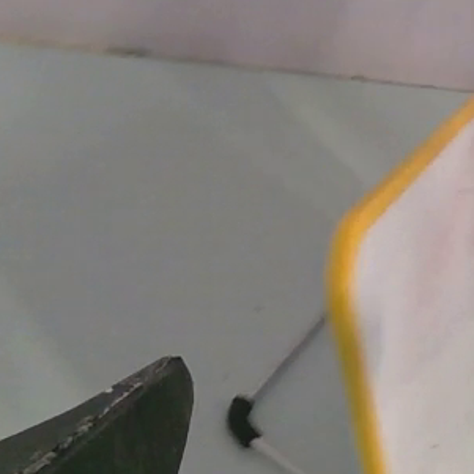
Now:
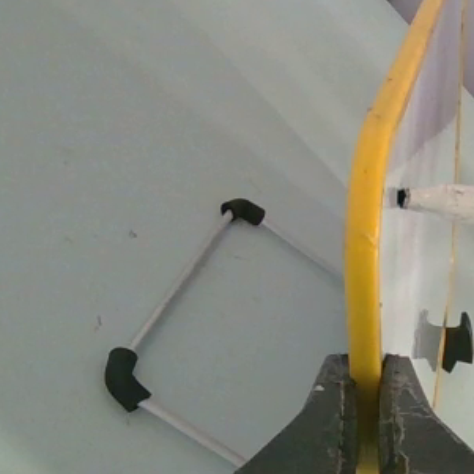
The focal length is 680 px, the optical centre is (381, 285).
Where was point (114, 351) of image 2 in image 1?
[235, 399]
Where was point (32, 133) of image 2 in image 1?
[187, 230]
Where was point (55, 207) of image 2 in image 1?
[200, 286]
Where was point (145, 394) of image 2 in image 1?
[257, 434]
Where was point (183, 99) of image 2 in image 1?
[310, 200]
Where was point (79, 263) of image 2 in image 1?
[215, 330]
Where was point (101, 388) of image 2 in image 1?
[225, 426]
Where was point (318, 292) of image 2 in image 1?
hidden
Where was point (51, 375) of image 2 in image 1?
hidden
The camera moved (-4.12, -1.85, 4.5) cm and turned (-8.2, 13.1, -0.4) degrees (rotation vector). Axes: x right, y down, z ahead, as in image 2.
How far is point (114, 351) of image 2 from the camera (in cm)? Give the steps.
Same point in image 1: (235, 399)
Lens distortion: small
Without the rotation = (235, 399) rotated by (8.2, -13.1, 0.4) degrees = (63, 304)
Parallax in x = 63 − 114 = -51 px
Pixels from centre = 63 − 381 = -318 px
Depth = (focal length × move right − pixels from centre × move ahead) ÷ parallax = (680 × (-4.12) − (-318) × 4.5) ÷ (-51) = (-2801.6 − (-1431)) ÷ (-51) = -1370.6 ÷ (-51) = 26.9 cm
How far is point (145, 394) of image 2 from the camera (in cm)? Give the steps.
Same point in image 1: (257, 434)
Lens distortion: small
Without the rotation = (257, 434) rotated by (8.2, -13.1, 0.4) degrees = (90, 340)
Parallax in x = 90 − 145 = -55 px
Pixels from centre = 90 − 381 = -291 px
Depth = (focal length × move right − pixels from centre × move ahead) ÷ parallax = (680 × (-4.12) − (-291) × 4.5) ÷ (-55) = (-2801.6 − (-1309.5)) ÷ (-55) = -1492.1 ÷ (-55) = 27.1 cm
